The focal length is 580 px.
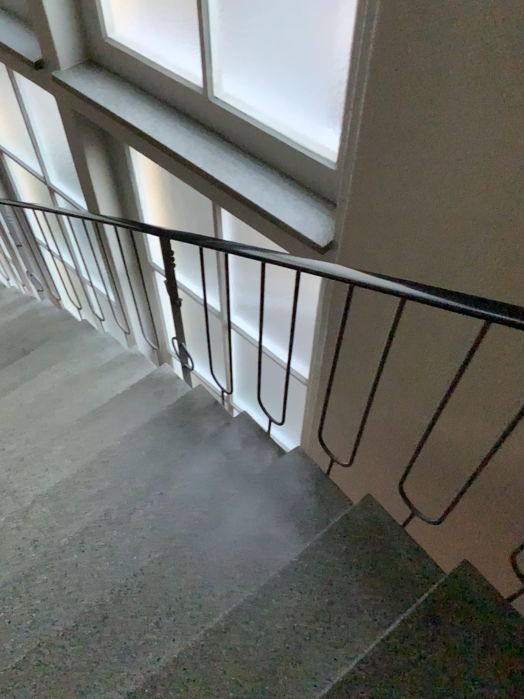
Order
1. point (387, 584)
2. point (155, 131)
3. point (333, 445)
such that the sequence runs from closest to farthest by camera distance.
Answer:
point (387, 584), point (155, 131), point (333, 445)

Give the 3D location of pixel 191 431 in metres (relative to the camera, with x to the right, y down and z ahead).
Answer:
(-0.29, 0.37, 2.42)

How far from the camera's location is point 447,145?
1.27 meters

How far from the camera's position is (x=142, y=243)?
3150mm

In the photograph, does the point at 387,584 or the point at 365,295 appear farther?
the point at 365,295

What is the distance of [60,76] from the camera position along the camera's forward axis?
8.16 feet

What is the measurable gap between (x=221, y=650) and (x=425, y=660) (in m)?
0.51

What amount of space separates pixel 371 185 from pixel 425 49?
1.26 ft

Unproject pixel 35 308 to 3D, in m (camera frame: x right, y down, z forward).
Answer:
(-1.65, -0.25, 4.24)

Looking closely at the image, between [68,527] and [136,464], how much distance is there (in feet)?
1.13

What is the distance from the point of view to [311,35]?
65.0 inches

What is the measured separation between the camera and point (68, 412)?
112 inches

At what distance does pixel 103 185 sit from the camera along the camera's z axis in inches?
119

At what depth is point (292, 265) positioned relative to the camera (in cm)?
196

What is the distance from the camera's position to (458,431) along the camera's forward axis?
1870mm

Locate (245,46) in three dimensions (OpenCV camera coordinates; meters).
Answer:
(-0.05, -0.97, 1.90)

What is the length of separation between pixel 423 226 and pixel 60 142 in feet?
7.98

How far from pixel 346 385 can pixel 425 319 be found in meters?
0.61

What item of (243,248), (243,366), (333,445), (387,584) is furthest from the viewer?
(243,366)

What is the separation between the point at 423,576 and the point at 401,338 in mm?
686

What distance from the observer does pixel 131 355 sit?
10.6ft

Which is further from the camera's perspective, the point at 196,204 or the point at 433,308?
the point at 196,204

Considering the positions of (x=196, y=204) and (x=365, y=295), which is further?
(x=196, y=204)
